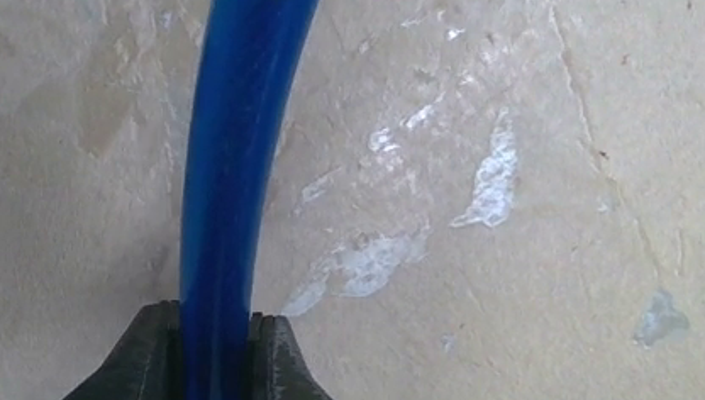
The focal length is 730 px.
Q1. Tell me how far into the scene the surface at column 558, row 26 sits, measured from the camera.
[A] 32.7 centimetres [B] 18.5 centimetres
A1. B

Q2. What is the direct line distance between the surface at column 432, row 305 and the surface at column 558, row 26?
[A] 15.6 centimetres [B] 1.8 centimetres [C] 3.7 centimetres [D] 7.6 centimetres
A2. D

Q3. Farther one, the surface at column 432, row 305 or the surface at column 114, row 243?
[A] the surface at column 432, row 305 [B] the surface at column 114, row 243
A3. A

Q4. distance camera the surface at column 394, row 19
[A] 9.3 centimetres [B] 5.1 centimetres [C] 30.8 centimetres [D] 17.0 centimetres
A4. D

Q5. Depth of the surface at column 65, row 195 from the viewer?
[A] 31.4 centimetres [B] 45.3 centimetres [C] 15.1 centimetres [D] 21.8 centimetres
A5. C

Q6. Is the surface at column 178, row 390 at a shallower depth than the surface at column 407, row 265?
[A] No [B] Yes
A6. B

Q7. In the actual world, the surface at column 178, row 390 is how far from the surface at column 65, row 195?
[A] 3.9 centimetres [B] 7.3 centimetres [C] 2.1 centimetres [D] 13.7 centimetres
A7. B

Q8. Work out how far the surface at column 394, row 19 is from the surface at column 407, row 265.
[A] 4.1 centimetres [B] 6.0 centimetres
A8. B

